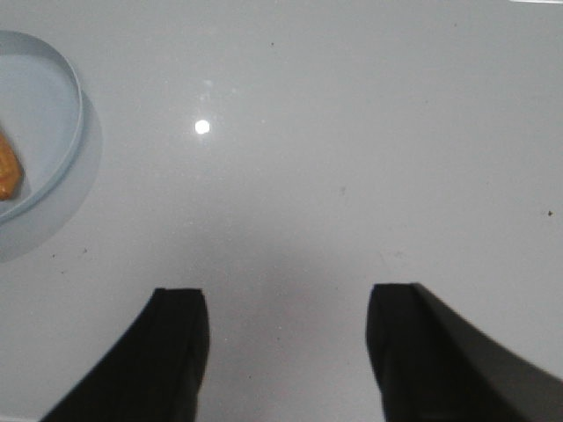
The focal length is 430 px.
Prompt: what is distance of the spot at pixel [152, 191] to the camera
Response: 342 mm

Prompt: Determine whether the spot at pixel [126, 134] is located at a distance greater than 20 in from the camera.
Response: no

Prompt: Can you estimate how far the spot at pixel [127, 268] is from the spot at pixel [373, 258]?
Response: 180 mm

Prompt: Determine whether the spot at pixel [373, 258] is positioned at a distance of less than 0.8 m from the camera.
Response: yes

